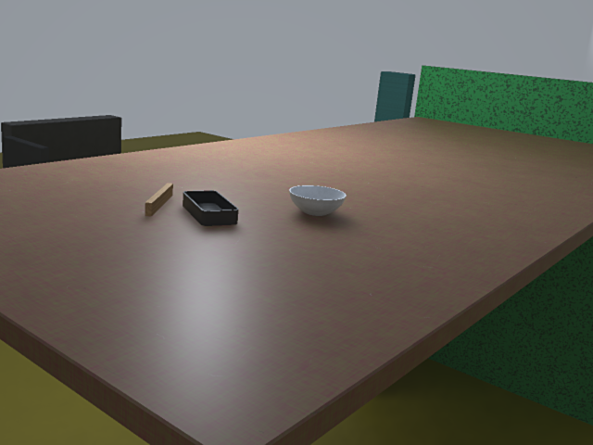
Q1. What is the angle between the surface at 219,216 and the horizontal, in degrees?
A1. 90 degrees

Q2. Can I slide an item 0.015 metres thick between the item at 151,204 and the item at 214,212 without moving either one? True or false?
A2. true

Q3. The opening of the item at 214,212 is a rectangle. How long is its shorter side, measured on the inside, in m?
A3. 0.053 metres

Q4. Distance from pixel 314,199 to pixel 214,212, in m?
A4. 0.162 metres

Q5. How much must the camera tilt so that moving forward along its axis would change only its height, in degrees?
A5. 73 degrees

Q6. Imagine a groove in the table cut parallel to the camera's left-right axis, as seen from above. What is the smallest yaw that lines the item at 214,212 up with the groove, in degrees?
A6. 65 degrees

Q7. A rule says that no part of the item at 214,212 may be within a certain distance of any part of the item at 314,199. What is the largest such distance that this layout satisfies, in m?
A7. 0.102 metres

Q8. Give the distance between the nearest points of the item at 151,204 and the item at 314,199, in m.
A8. 0.194 metres

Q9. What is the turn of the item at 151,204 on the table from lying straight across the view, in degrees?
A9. 86 degrees

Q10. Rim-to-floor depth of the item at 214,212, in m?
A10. 0.021 metres

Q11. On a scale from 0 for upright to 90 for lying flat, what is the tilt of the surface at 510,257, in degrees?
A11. 90 degrees

